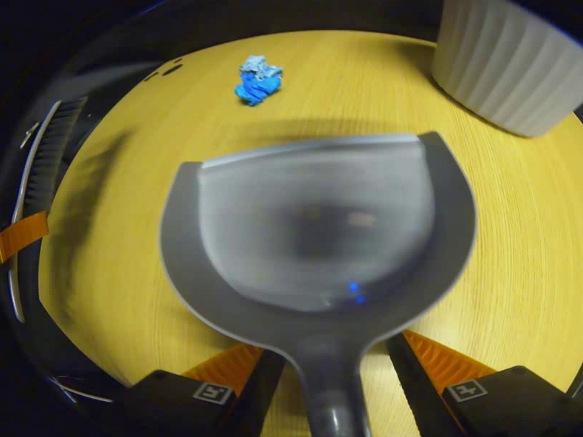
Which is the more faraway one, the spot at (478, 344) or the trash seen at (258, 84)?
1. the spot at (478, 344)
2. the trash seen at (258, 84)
2. the trash seen at (258, 84)

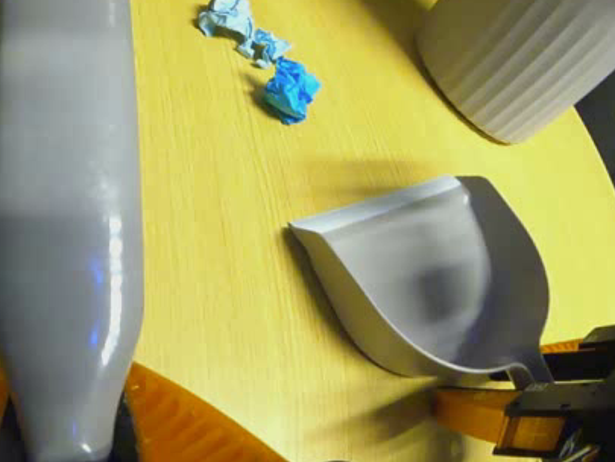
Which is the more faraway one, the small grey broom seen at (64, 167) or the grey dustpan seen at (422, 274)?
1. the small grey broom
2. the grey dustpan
2. the grey dustpan

